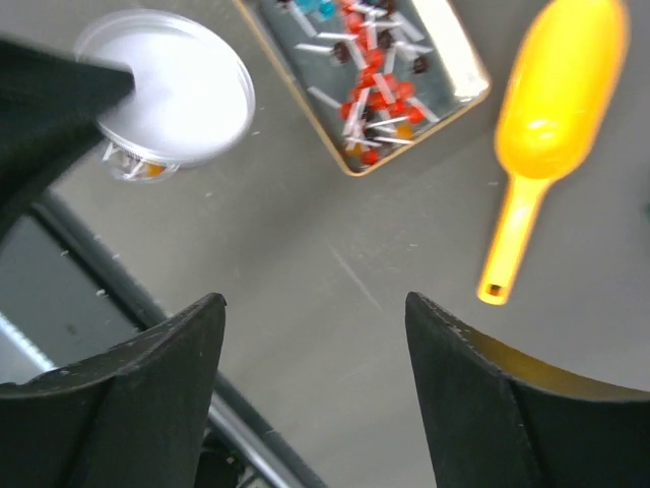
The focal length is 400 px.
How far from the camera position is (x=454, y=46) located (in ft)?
0.99

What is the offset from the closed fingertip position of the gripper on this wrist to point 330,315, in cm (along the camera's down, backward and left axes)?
(4.6, -23.9, -0.9)

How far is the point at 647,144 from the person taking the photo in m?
0.31

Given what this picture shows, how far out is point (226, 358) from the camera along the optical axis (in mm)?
418

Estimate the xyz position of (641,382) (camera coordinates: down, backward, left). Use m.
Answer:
(0.127, -0.368, -0.296)

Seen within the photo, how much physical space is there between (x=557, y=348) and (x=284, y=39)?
36.5cm

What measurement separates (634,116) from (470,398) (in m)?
0.33

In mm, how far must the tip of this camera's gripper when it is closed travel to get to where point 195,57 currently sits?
145

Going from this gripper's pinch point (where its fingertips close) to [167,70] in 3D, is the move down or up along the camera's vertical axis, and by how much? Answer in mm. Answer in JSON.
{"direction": "up", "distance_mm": 109}

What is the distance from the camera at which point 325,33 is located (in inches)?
12.34

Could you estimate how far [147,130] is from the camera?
186 mm

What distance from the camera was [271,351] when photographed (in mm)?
408

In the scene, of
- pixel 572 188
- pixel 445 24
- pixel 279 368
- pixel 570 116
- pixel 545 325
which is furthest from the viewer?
pixel 279 368

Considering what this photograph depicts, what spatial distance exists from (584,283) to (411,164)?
186mm

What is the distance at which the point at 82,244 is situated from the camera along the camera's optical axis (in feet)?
1.33

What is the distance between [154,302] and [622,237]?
438 millimetres

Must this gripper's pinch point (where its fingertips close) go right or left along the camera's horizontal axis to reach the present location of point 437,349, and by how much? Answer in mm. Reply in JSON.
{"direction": "right", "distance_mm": 35}

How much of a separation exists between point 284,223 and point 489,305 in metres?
0.20

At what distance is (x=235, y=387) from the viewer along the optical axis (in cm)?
42.8

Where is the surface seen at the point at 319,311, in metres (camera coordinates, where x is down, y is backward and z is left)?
(0.062, -0.388, 0.005)

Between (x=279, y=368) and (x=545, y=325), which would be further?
(x=279, y=368)

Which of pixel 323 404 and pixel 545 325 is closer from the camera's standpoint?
pixel 545 325

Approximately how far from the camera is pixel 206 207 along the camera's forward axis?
37.0cm

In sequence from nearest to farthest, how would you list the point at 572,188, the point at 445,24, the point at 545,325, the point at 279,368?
the point at 445,24 → the point at 572,188 → the point at 545,325 → the point at 279,368

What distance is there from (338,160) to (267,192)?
0.290 ft

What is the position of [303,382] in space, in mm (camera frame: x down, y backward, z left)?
(141, -415, 23)
